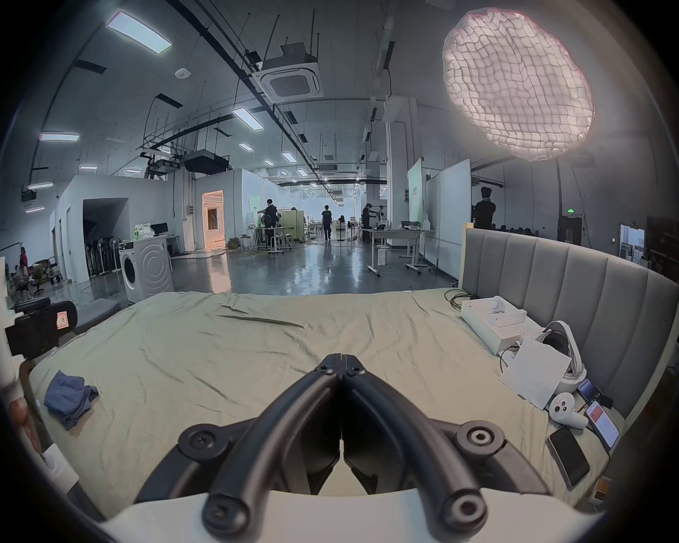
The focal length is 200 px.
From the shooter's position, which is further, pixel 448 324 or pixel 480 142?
pixel 480 142

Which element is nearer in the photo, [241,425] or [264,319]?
[241,425]

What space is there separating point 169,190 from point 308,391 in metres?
8.653

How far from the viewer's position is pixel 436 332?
63.8cm

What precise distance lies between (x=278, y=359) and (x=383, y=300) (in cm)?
59.4

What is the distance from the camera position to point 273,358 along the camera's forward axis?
0.524 metres

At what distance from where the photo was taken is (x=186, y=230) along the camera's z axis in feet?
19.344

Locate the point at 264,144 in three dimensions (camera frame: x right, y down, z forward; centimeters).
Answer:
(-276.0, -468.9, 616.1)

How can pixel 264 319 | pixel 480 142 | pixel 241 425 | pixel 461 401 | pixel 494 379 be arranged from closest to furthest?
pixel 241 425 → pixel 461 401 → pixel 494 379 → pixel 264 319 → pixel 480 142

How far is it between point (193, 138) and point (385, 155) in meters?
7.008

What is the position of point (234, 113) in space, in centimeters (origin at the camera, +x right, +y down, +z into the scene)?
(-224.5, -338.4, 302.8)

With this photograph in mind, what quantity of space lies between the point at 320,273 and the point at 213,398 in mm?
3159

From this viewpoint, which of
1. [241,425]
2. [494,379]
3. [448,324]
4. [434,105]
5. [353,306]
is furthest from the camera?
[434,105]

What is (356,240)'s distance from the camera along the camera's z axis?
277.79 inches

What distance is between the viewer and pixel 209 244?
6.660 metres

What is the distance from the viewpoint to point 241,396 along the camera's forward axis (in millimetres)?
370

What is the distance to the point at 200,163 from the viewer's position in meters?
5.102

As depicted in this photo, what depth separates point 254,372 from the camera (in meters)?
0.457

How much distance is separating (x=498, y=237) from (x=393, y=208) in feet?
17.294

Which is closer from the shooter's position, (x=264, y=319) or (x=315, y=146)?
(x=264, y=319)

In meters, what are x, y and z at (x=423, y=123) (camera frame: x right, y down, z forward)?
(2.824, -4.974, 5.202)

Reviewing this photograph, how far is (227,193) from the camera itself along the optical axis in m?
6.254

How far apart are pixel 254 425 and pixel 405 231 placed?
11.335 feet
